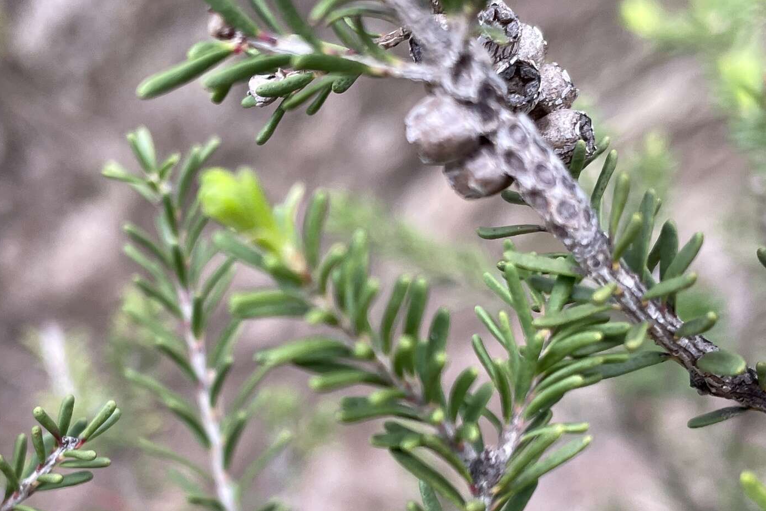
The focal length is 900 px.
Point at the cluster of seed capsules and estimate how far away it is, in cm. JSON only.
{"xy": [522, 95], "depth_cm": 6.1}
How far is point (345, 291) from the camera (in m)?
0.049
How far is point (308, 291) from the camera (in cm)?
4.8
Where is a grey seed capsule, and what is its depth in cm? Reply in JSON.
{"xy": [443, 130], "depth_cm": 5.1}
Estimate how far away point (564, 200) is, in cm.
5.6
